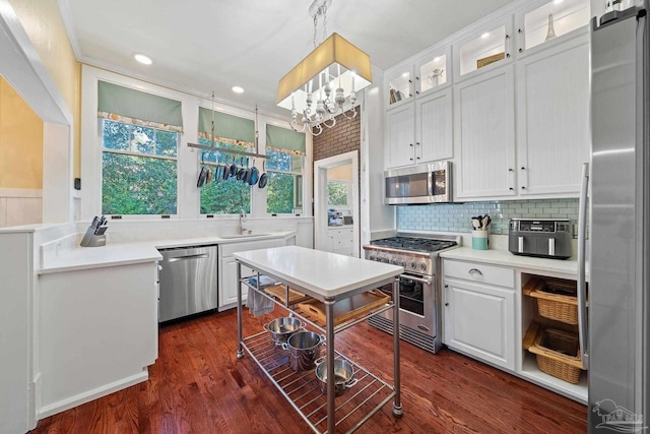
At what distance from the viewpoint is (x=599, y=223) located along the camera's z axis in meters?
0.73

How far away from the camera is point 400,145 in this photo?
9.40ft

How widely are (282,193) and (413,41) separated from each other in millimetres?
2800

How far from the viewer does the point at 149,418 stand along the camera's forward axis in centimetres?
152

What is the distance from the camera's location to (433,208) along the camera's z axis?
2900 millimetres

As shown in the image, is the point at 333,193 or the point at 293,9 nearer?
the point at 293,9

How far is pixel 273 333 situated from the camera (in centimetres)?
214

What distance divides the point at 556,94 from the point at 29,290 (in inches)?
146

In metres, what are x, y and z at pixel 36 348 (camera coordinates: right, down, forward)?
(-1.74, 0.79, 1.50)

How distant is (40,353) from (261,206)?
279cm

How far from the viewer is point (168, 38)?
2.33 meters

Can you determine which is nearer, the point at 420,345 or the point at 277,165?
the point at 420,345

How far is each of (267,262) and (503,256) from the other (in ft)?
6.11

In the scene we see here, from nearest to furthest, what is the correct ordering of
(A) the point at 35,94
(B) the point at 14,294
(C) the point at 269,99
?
1. (B) the point at 14,294
2. (A) the point at 35,94
3. (C) the point at 269,99

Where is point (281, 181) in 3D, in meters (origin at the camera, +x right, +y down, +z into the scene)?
(-0.75, -0.62, 4.32)

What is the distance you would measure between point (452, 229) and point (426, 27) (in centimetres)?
197

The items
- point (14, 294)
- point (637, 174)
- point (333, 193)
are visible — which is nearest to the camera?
point (637, 174)

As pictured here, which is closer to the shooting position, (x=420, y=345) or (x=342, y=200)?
(x=420, y=345)

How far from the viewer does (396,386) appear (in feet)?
5.06

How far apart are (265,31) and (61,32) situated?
164 cm

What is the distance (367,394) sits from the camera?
169 centimetres

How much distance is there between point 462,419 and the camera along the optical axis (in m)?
1.49

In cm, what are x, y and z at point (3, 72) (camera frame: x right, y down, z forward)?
(-185, -83, 143)
